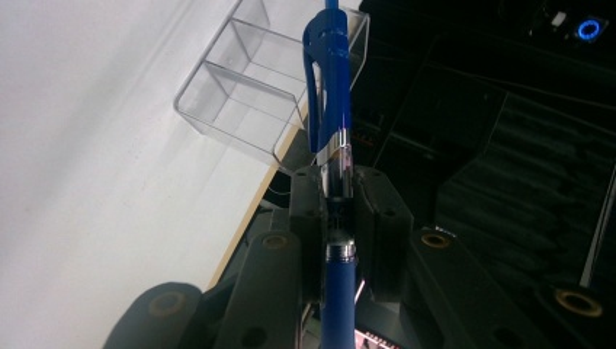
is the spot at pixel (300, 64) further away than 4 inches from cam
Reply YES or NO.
YES.
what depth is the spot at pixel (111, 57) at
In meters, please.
Roughly 0.172 meters.
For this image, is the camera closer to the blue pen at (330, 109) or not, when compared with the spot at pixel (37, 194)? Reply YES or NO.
YES.
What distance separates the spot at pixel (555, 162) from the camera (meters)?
Roughly 2.515 meters.
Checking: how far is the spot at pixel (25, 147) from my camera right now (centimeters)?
Roughly 15.2 centimeters.
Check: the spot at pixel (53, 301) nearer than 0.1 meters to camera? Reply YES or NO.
NO.
